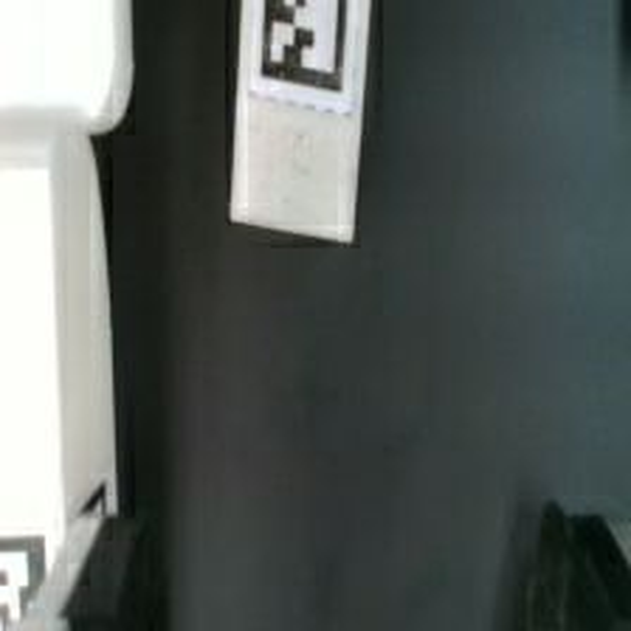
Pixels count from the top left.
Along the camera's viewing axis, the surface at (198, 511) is 14.4 centimetres out.
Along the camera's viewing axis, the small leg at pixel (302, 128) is 10.8 centimetres out.
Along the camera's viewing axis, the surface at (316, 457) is 14.4 centimetres out.
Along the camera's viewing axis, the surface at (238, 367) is 14.2 centimetres out.
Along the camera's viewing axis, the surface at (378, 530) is 14.6 centimetres out.
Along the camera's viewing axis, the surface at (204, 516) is 14.5 centimetres out.
